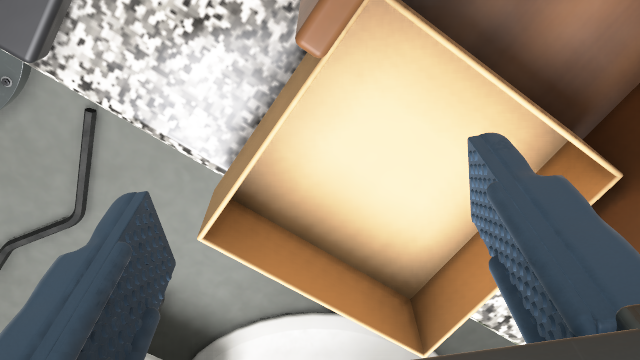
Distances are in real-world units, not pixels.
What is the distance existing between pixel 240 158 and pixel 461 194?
5.48 inches

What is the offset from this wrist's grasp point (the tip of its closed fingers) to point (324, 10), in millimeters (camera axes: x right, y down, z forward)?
(4, -61, 4)

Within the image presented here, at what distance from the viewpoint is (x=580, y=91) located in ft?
0.955

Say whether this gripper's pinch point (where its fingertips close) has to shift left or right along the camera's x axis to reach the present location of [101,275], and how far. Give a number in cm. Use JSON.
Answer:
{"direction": "left", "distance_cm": 4.8}

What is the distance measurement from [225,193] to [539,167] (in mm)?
190

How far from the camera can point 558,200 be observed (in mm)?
106

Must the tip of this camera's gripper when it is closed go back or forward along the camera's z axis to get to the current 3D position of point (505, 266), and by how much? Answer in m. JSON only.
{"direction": "back", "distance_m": 0.028}

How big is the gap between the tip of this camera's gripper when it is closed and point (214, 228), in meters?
0.140

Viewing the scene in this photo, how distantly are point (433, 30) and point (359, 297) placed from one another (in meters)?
0.172

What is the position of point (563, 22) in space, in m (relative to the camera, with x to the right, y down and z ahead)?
(0.132, -0.086, 0.273)

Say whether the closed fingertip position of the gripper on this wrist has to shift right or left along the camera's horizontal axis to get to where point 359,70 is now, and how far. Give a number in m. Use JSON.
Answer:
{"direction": "right", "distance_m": 0.024}

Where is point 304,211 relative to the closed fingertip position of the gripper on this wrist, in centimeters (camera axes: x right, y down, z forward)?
(-0.8, 1.3, 16.6)

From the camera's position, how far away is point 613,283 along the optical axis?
8.3 centimetres

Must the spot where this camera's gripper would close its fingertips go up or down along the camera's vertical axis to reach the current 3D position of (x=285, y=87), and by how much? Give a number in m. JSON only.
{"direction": "up", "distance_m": 0.058}

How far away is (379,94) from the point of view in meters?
0.284

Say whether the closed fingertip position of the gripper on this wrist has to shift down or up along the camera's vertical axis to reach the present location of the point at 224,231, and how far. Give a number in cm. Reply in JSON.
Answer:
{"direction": "down", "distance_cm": 2.2}

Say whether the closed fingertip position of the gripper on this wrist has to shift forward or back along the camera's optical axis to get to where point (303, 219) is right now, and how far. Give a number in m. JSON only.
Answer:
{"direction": "forward", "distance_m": 0.169}

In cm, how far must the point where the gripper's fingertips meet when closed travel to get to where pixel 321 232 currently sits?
17.6

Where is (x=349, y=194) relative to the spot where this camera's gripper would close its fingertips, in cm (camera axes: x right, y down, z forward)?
(2.1, 0.2, 16.1)

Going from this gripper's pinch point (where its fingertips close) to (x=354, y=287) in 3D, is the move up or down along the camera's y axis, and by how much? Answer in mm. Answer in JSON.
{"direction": "down", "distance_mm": 62}
